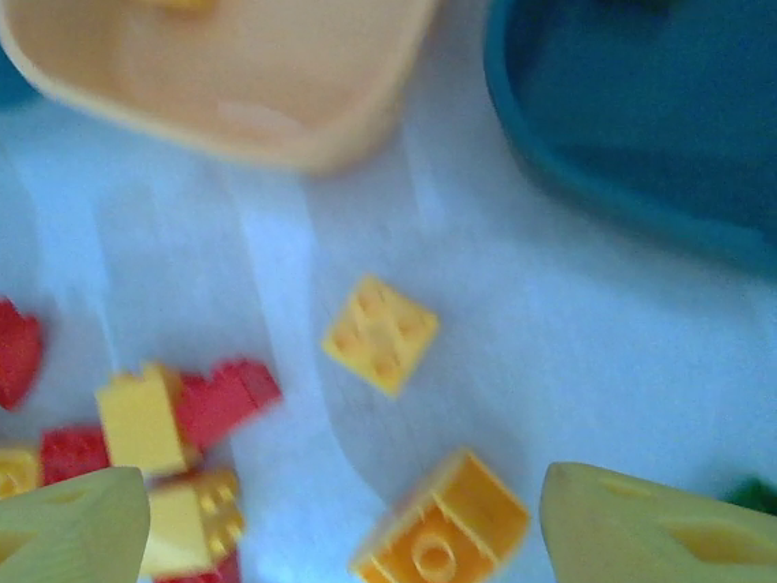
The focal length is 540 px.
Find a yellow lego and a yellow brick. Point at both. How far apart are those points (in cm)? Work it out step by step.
Yellow lego: pixel (384, 333), depth ≈ 18.6 cm
Yellow brick: pixel (138, 406), depth ≈ 21.5 cm
Offset across the image ≈ 10.1 cm
Depth offset = 21.5 − 18.6 = 2.9 cm
Straight-line distance = √(offset across the image² + depth offset²) = √(10.1² + 2.9²) = 10.5 cm
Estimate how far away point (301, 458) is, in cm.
23.1
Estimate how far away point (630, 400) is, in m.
0.20
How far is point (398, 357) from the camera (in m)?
0.18
